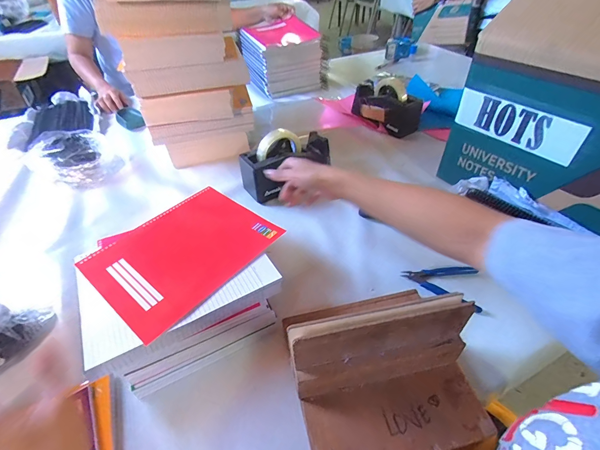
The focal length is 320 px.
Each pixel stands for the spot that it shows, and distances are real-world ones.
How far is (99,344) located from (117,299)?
63 mm

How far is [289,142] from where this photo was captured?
0.674 m

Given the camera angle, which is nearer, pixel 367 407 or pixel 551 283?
pixel 551 283

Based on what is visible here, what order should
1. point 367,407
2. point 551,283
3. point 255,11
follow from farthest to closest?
1. point 255,11
2. point 367,407
3. point 551,283

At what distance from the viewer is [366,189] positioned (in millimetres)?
415

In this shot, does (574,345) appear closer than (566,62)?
Yes

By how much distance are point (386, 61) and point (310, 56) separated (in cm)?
43.2

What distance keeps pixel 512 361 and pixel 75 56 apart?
1.438 meters

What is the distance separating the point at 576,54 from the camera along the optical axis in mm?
428

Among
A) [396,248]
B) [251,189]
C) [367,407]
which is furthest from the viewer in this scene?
[251,189]

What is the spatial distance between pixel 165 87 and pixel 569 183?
776 millimetres

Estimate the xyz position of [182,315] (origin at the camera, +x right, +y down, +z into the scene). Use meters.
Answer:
(-0.150, 0.116, 0.405)

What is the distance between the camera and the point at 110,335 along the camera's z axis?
1.266 ft

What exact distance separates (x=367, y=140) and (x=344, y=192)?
1.546 ft

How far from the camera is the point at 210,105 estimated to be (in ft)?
2.311

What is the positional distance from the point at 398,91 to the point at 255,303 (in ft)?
2.211

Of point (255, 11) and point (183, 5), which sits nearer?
point (183, 5)

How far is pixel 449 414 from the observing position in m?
0.370

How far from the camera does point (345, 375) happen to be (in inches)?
14.55

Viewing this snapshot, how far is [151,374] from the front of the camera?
1.321ft

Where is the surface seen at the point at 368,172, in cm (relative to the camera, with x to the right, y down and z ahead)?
(16.9, -12.8, 77.9)

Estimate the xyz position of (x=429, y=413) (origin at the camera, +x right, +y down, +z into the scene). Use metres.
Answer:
(0.151, 0.219, 0.369)

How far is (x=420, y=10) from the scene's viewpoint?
1442mm
